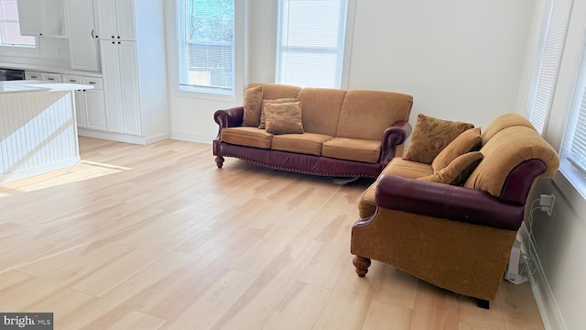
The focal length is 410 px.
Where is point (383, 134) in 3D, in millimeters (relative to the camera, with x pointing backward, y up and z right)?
(-4234, 321, 943)

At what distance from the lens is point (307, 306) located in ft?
7.08

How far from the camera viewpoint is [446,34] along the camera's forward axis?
4406 mm

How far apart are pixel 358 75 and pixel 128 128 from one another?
317 cm

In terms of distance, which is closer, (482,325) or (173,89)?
(482,325)

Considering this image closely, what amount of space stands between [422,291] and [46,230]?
259cm

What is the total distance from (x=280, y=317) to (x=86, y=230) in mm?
1698

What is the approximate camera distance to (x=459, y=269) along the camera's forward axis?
222 centimetres

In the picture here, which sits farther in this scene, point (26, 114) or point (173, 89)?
point (173, 89)

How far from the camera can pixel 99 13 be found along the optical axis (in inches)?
209

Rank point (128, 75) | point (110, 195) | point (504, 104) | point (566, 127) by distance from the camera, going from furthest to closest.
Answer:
point (128, 75) → point (504, 104) → point (110, 195) → point (566, 127)

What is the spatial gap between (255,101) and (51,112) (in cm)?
213

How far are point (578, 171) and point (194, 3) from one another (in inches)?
190

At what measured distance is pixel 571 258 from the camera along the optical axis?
199 centimetres

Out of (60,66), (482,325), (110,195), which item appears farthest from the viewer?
(60,66)

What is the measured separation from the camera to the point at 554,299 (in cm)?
209

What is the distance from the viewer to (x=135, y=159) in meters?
4.88

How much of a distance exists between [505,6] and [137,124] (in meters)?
4.62

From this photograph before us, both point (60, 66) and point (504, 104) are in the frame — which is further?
point (60, 66)

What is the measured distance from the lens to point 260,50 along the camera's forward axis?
5297 millimetres

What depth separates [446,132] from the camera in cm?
336

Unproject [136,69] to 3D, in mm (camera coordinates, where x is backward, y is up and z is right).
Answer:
(-5277, 1246, -2033)

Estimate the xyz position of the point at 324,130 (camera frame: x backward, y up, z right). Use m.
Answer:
(-4.71, 0.40, 0.37)
